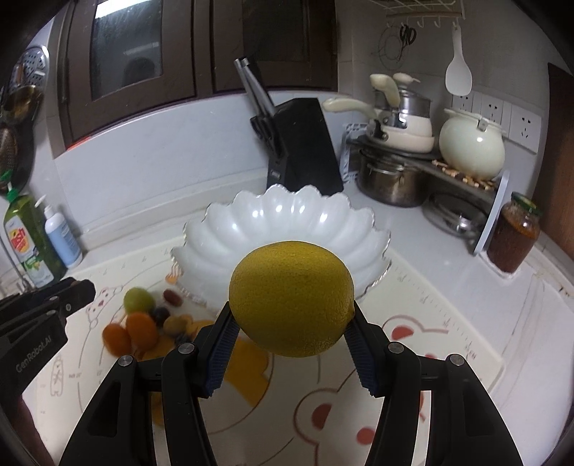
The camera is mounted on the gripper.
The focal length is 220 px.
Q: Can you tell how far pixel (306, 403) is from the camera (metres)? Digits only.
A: 0.176
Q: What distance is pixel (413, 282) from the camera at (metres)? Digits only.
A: 0.294
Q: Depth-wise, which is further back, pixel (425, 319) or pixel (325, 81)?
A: pixel (325, 81)
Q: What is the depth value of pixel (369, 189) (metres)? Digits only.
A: 0.502
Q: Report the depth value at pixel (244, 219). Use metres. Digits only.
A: 0.381
